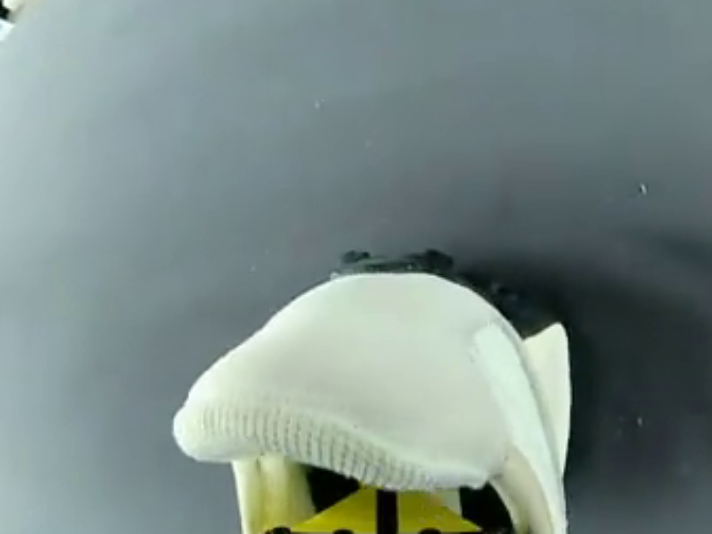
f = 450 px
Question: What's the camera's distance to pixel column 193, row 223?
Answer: Around 8 inches

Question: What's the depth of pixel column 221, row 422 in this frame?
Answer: Around 2 inches

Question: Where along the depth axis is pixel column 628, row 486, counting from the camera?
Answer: Around 5 inches

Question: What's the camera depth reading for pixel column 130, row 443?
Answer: Around 8 inches

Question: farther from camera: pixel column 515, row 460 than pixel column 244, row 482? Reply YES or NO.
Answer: NO

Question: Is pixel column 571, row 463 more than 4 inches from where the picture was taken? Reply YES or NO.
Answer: YES

